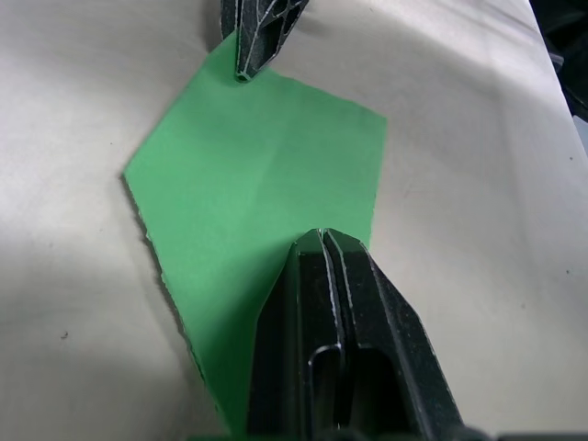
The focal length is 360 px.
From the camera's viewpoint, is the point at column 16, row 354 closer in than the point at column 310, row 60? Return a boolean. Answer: True
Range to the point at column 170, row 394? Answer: 0.074 metres.
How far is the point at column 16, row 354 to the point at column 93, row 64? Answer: 0.090 metres.
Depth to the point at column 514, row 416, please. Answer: 0.094 metres.
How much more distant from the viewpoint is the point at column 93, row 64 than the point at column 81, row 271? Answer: 0.034 metres.
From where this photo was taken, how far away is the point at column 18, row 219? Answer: 0.083 metres.
